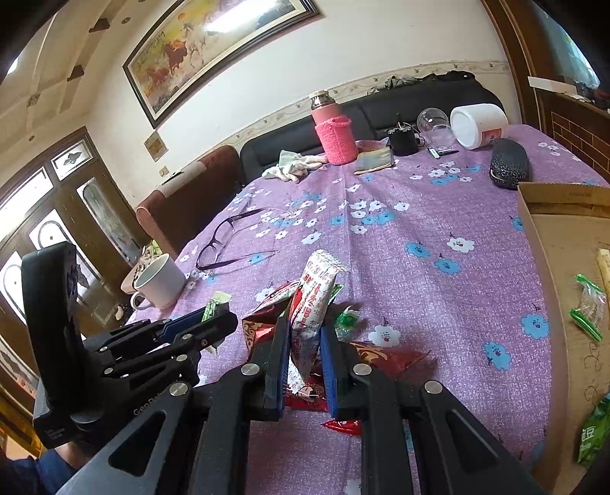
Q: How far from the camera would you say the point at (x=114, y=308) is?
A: about 2.354 m
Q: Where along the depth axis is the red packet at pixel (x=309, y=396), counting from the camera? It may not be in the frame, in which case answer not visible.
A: about 0.136 m
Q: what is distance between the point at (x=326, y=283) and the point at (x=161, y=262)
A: about 0.368 m
